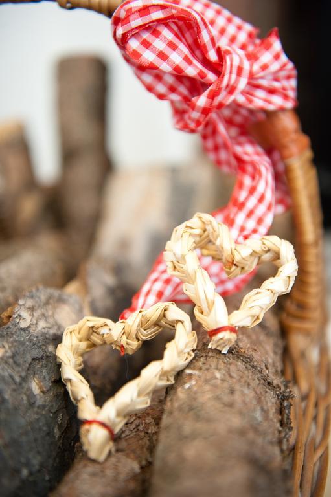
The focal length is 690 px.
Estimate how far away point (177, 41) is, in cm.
36.3
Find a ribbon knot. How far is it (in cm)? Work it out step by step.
Position in the image: (215, 91)
Edge pixels: (180, 129), (247, 56)
Size in the image = √((247 - 180)² + (129 - 56)²) = 99 px
Actual size ≈ 5.3 cm
Depth = focal length × actual size / size in the image = 690 × 5.3 / 99 = 36.9 cm
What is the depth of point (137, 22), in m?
0.354
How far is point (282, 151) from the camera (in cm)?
42.2
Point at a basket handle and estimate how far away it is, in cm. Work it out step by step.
Position in the image: (303, 219)
Edge pixels: (285, 112), (315, 333)
Size in the image = √((315 - 285)² + (333 - 112)²) = 223 px
Actual size ≈ 13.9 cm
Depth = focal length × actual size / size in the image = 690 × 13.9 / 223 = 43.0 cm
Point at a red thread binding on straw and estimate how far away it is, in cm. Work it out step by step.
Position in the image: (100, 424)
Edge pixels: (85, 419), (114, 433)
Size in the image = √((114 - 85)² + (433 - 419)²) = 32 px
Actual size ≈ 1.5 cm
Depth = focal length × actual size / size in the image = 690 × 1.5 / 32 = 32.3 cm
